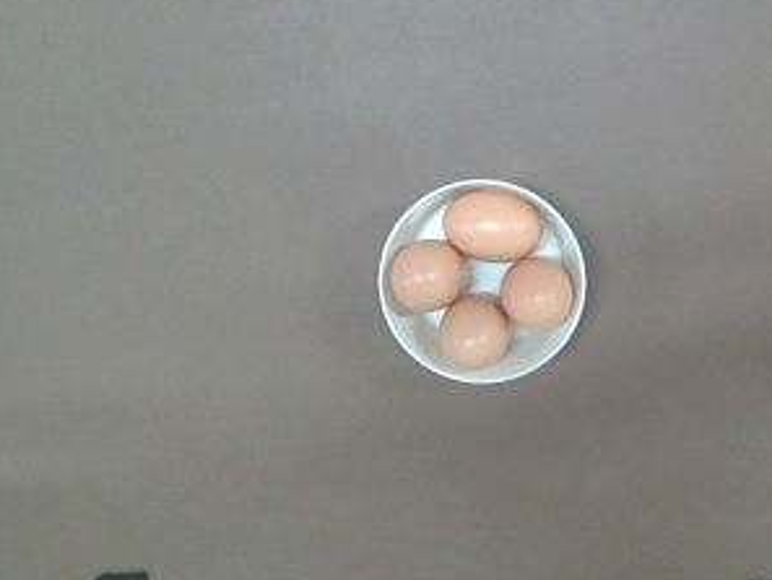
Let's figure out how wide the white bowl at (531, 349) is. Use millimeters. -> 119 millimetres.
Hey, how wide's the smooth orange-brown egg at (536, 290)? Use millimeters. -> 41 millimetres.
